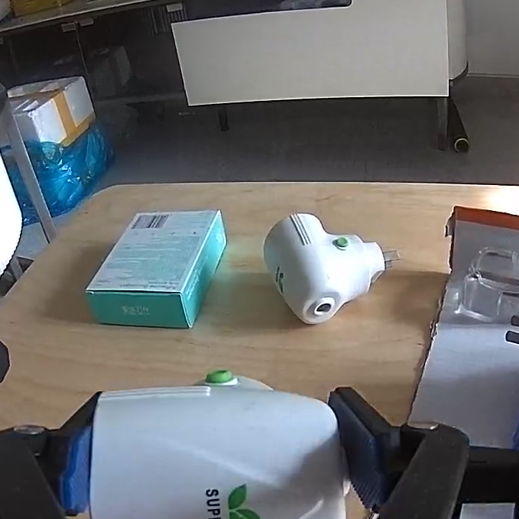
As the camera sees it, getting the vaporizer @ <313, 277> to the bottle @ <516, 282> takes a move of 119 millimeters right, 3 millimeters down and 24 millimeters back.
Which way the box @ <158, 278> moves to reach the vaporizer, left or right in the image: right.
